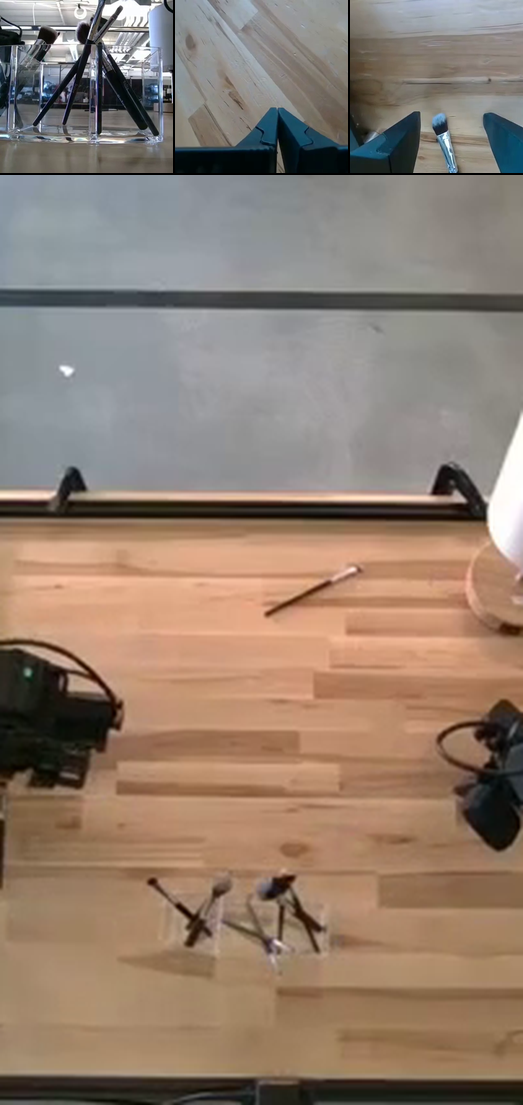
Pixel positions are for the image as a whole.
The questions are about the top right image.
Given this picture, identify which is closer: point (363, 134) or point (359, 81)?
point (359, 81)

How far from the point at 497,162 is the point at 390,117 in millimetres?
75

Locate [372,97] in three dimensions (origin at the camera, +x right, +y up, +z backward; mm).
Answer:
(-43, -8, -117)

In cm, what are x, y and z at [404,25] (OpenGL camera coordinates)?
(-1.6, 3.0, -8.5)

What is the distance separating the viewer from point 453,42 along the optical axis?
0.083 m

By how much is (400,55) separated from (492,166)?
0.325ft

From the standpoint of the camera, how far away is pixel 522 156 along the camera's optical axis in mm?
68

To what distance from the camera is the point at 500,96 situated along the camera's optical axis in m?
0.090

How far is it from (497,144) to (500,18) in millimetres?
62

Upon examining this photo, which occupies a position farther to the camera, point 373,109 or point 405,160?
point 373,109

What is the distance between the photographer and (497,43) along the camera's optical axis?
3.05 inches

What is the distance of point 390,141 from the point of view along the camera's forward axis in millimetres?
66

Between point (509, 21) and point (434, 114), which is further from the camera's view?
point (434, 114)

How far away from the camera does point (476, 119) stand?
10.2 cm

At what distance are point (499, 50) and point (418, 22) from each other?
0.133 ft

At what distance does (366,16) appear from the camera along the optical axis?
0.290ft

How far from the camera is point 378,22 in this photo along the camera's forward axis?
0.088 metres
